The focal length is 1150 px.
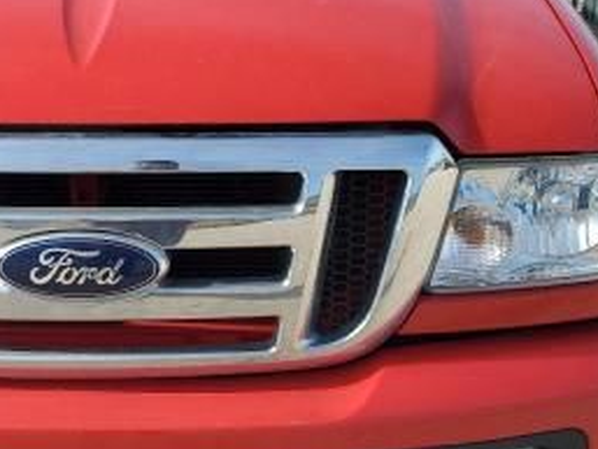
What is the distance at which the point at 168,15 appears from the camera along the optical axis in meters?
1.85

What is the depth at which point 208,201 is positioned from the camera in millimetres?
1756

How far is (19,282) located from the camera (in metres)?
1.68

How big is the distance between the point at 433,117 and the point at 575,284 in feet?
1.24

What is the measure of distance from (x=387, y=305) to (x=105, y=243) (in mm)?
450

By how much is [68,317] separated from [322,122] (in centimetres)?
48

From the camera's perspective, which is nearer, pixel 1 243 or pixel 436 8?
pixel 1 243

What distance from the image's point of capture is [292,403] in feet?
5.84

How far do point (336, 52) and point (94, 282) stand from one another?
1.71 feet

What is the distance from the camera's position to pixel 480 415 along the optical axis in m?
1.81

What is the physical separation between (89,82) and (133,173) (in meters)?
0.15

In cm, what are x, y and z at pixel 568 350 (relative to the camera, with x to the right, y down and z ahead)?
(42, 20, 191)

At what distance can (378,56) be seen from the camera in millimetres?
1819

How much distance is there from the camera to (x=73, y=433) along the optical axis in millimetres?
1711

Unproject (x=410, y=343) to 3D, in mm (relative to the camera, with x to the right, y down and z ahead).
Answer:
(173, 187, 1869)

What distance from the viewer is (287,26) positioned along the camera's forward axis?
1868 mm

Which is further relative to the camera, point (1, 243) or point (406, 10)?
point (406, 10)

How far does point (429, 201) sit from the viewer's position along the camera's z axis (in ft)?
5.84

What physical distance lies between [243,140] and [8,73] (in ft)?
1.20

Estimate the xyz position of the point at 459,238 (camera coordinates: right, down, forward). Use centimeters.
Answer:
(25, 2, 186)
